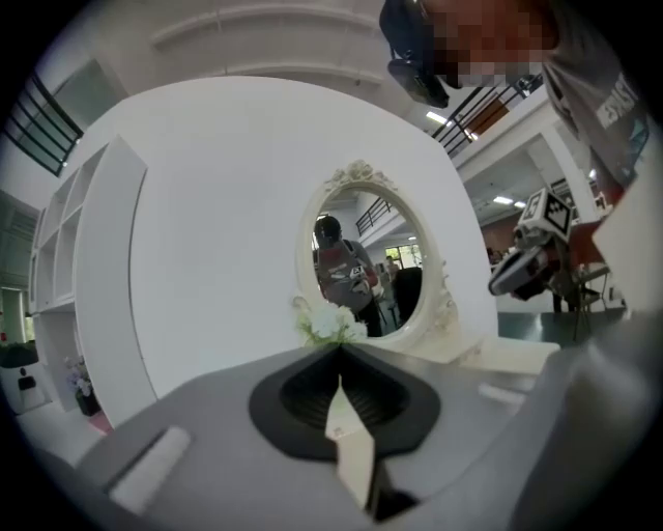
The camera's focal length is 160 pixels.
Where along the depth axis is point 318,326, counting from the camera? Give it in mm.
approx. 324 mm
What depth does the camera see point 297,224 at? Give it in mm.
approx. 497 mm
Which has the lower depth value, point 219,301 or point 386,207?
point 219,301
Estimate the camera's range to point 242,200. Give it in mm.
approx. 468 mm
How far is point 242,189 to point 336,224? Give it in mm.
approx. 356 mm
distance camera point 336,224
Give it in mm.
approx. 545 mm
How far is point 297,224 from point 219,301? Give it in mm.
approx. 352 mm
